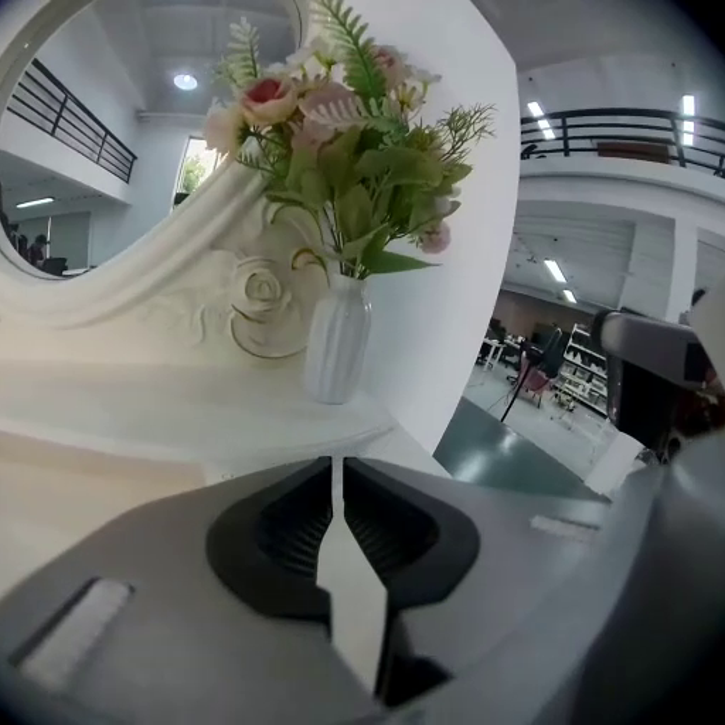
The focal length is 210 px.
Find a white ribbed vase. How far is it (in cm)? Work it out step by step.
Position in the image: (339, 341)
Endpoints: (323, 402), (351, 278)
Apparent span = sqrt((351 - 323)**2 + (402 - 278)**2) = 127 px
Actual span ~ 12.1 cm
Depth = focal length * actual span / apparent span = 210 * 12.1 / 127 = 20.0 cm
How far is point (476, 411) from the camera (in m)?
2.26
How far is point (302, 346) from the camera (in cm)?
25.7
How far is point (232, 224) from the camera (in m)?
0.17
